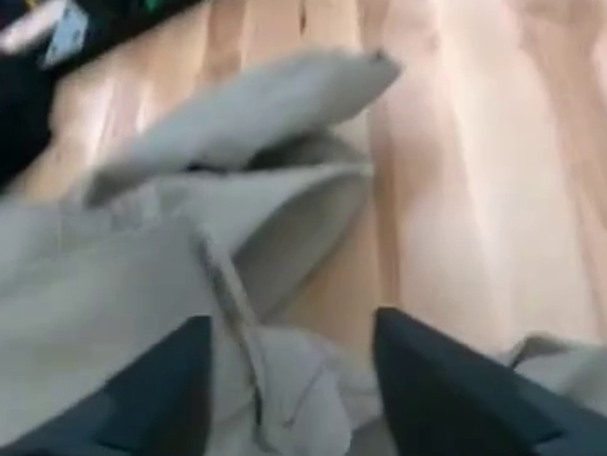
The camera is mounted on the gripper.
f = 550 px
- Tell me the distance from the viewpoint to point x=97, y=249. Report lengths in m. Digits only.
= 0.177
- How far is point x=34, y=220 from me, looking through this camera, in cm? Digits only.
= 17.8
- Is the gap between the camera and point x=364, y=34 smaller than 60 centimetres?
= Yes.
